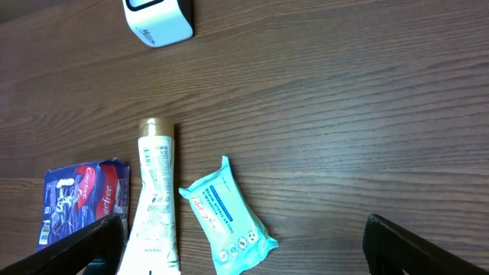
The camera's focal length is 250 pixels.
Query: Is the white tube closer to the image's right edge than to its left edge?
Result: No.
Query: If the pale green printed packet near (241, 241) were packed so it is in the same image column as the purple pack, would that mean pushing it right?
Result: No.
Query: Which direction, right or left, would the white tube need to go to end up on the other side of the pale green printed packet near (241, 241) as seen by the camera?
Result: Right.
Query: Rejecting the object shown lower in the frame, which of the pale green printed packet near (241, 241) or the white scanner would be chosen?
Result: The white scanner.
